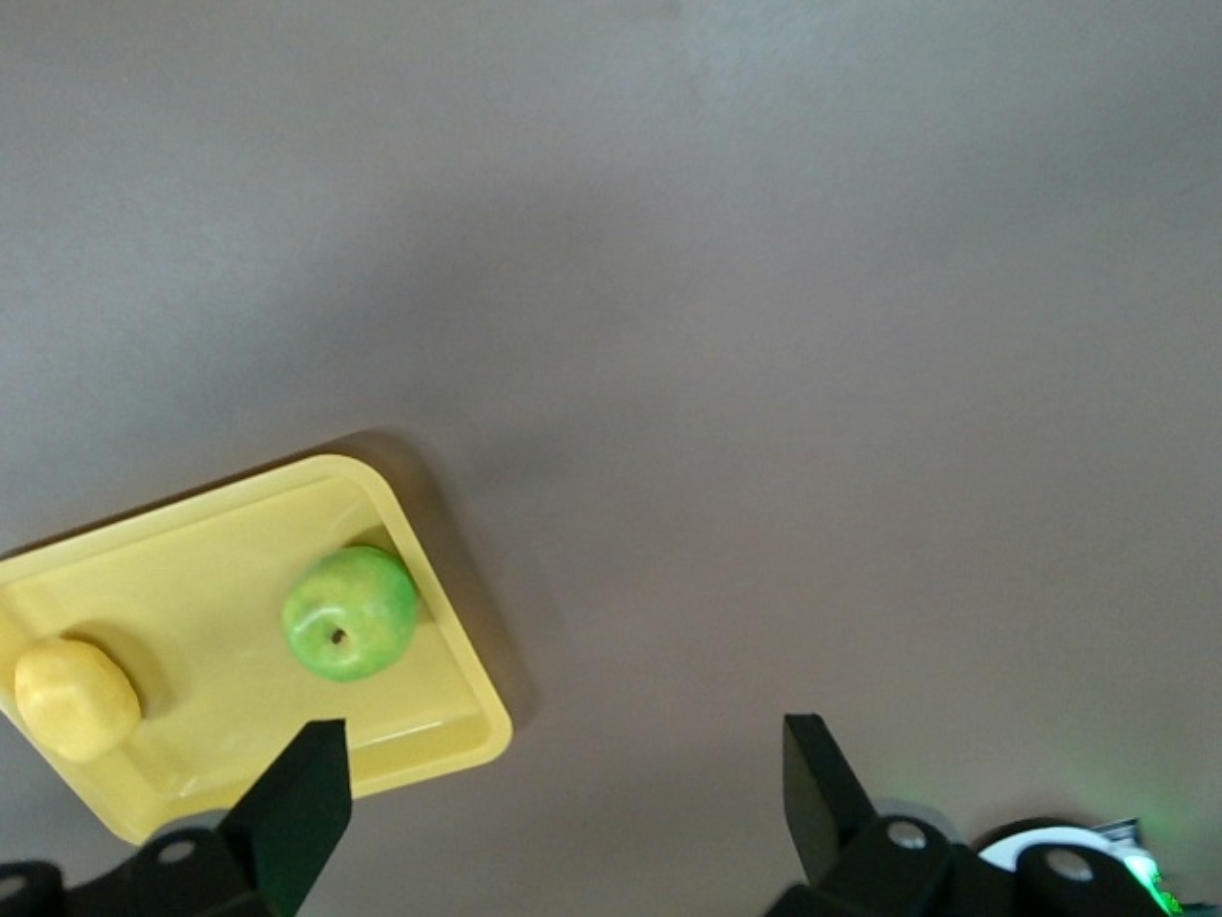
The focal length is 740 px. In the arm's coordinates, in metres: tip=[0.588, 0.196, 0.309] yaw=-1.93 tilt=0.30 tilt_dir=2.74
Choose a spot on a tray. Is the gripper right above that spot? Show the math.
Tray: at (228, 543)
Spot straight below the gripper: (597, 351)
Gap right in the picture ≈ -0.251 m
Gap up in the picture ≈ -0.128 m
Picture right, in the arm's axes = (cos(yaw), sin(yaw)) = (cos(-1.93), sin(-1.93)) = (-0.352, -0.936)
Picture up, in the arm's axes = (-sin(yaw), cos(yaw)) = (0.936, -0.352)
Move = gap right × picture right + gap up × picture up = -0.251 × (-0.352, -0.936) + (-0.128) × (0.936, -0.352) = (-0.031, 0.280) m
Goal = tip + move = (0.588, 0.196) + (-0.031, 0.280) = (0.557, 0.476) m
Distance to move = √((-0.031)² + 0.280²) = 0.282 m
Lined up (within 0.02 m)? 0.282 ≥ 0.02, so no
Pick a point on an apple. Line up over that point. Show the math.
Apple: at (354, 610)
Spot straight below the gripper: (597, 351)
Gap right in the picture ≈ -0.148 m
Gap up in the picture ≈ -0.139 m
Picture right, in the arm's axes = (cos(yaw), sin(yaw)) = (cos(-1.93), sin(-1.93)) = (-0.352, -0.936)
Picture up, in the arm's axes = (-sin(yaw), cos(yaw)) = (0.936, -0.352)
Move = gap right × picture right + gap up × picture up = -0.148 × (-0.352, -0.936) + (-0.139) × (0.936, -0.352) = (-0.078, 0.187) m
Goal = tip + move = (0.588, 0.196) + (-0.078, 0.187) = (0.510, 0.383) m
Distance to move = √((-0.078)² + 0.187²) = 0.203 m
Lined up before moving (within 0.02 m)? 0.203 ≥ 0.02, so no
